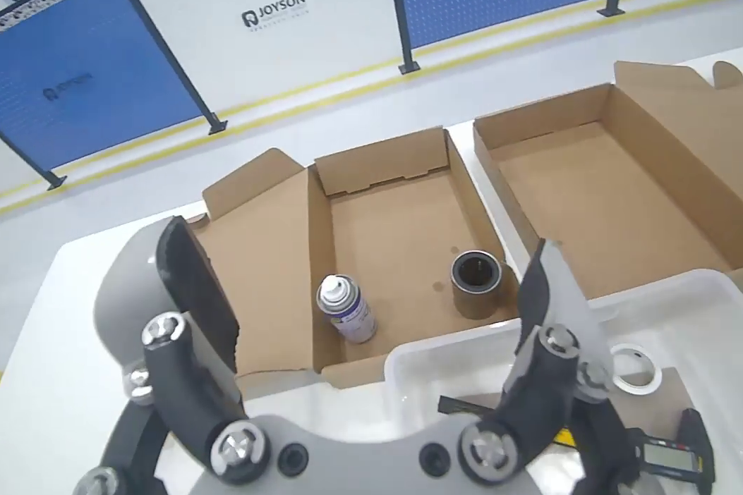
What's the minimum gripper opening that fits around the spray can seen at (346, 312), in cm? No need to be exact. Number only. 4
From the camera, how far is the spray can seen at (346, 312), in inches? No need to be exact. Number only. 13
